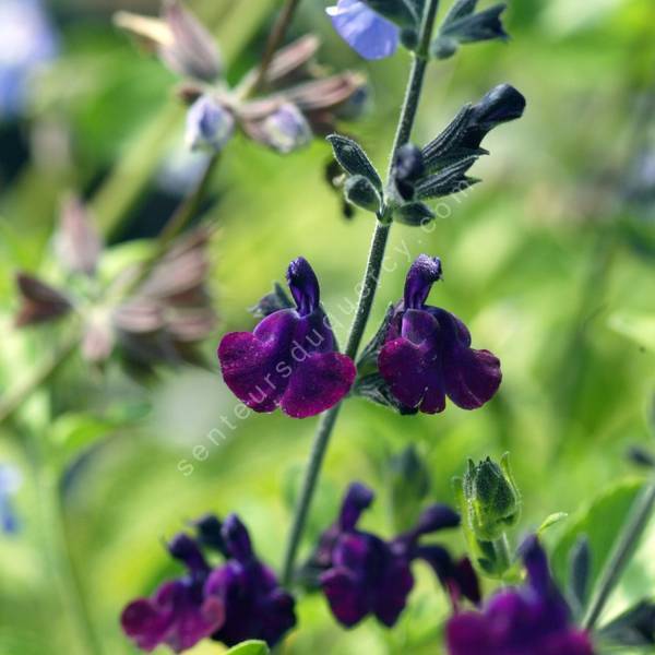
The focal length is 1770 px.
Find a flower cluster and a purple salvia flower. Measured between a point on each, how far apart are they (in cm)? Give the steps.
Flower cluster: pixel (126, 297), depth ≈ 37.8 cm
Purple salvia flower: pixel (288, 355), depth ≈ 26.1 cm
Difference across the image ≈ 3.9 cm
Depth difference = 37.8 − 26.1 = 11.7 cm
Straight-line distance = √(difference across the image² + depth difference²) = √(3.9² + 11.7²) = 12.3 cm
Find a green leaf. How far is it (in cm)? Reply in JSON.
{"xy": [596, 528], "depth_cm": 29.9}
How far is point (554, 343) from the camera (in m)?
0.445
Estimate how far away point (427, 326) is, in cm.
25.4
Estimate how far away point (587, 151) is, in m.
0.502
